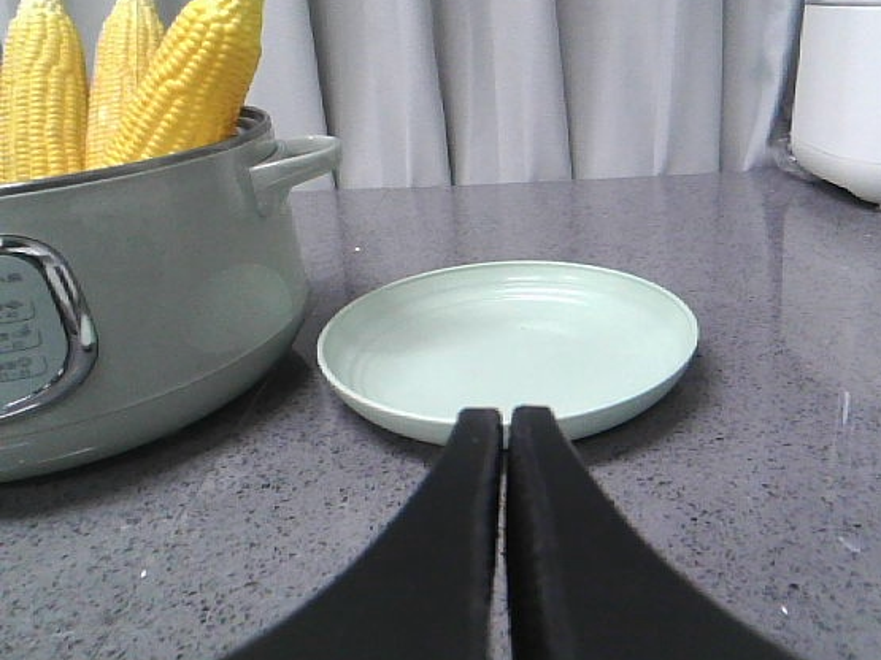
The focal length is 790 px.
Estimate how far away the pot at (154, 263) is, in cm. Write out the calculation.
True span ≈ 11.9 cm
Edge pixels: (123, 165), (202, 415)
Span in pixels = sqrt((202 - 123)^2 + (415 - 165)^2) = 262 px
Depth = focal length * true span / span in pixels = 790 * 11.9 / 262 = 35.9 cm
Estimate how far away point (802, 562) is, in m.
0.284
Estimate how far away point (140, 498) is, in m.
0.338
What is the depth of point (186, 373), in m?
0.349
